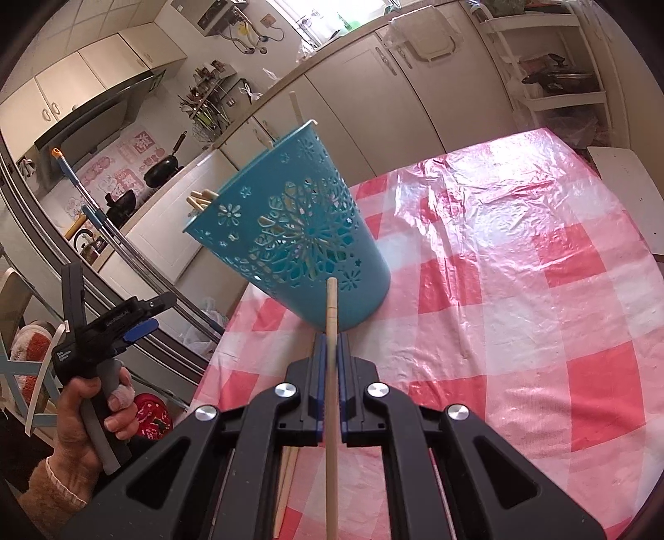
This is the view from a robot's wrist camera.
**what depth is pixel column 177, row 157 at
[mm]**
1549

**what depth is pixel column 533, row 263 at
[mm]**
153

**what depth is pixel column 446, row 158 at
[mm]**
324

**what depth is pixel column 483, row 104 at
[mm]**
696

